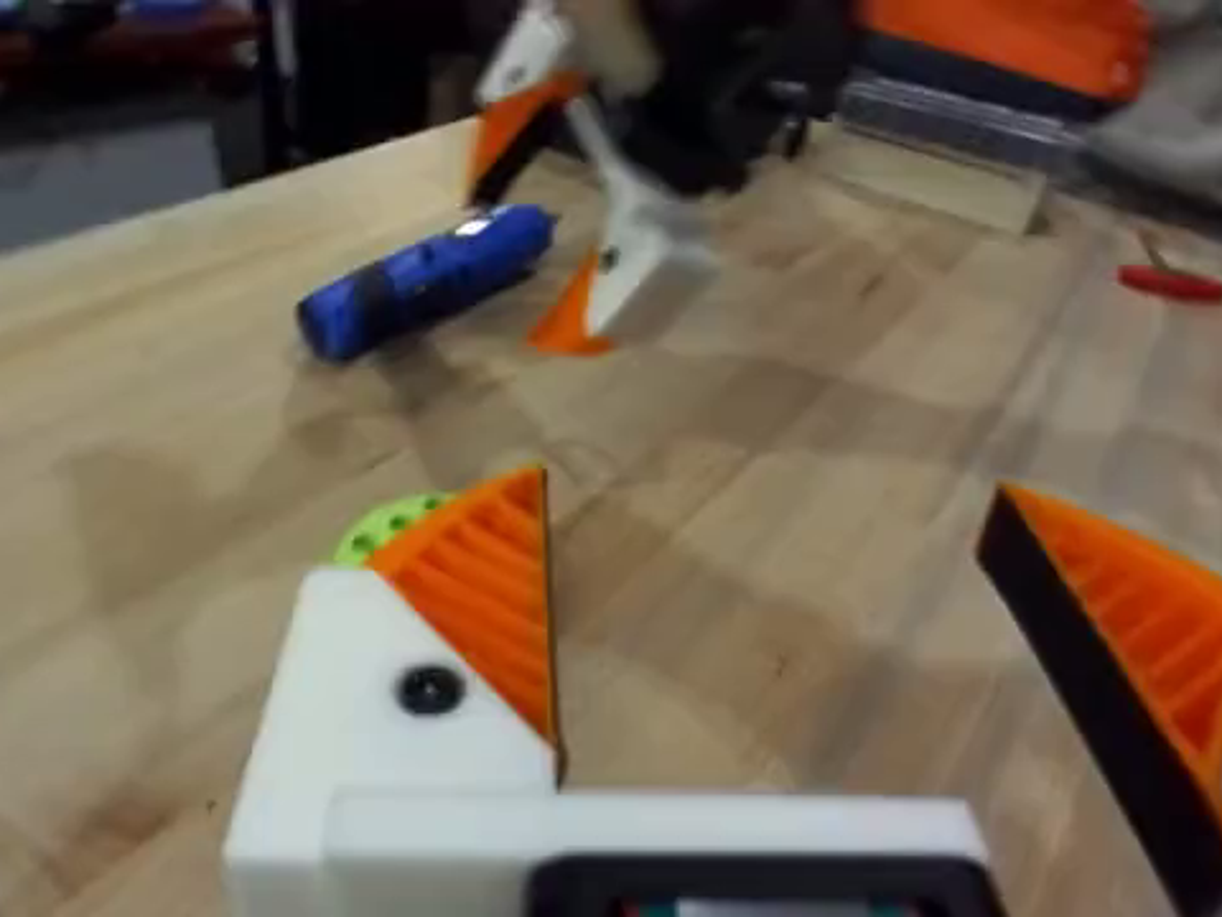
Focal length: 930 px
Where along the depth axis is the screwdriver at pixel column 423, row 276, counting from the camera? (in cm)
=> 53.9 centimeters.
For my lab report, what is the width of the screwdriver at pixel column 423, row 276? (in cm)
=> 4.6 centimeters.
